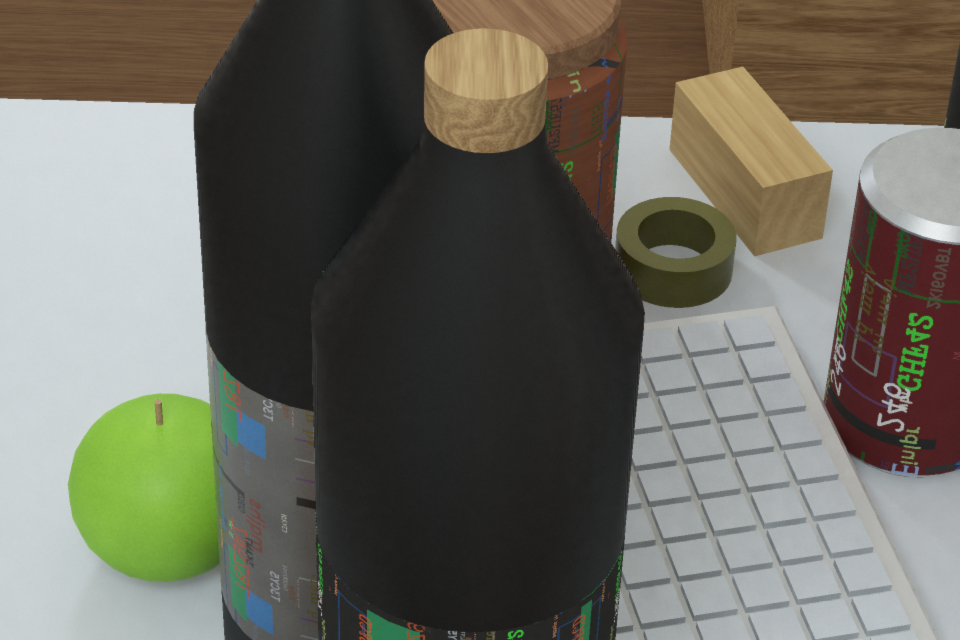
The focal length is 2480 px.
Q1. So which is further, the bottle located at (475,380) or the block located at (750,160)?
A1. block

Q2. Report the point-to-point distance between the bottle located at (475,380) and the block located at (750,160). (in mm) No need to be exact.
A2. 436

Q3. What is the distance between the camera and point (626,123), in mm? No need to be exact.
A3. 1111

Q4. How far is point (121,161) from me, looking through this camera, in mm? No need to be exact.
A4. 1080

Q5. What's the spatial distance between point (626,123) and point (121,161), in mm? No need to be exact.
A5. 224

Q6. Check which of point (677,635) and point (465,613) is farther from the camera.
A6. point (677,635)

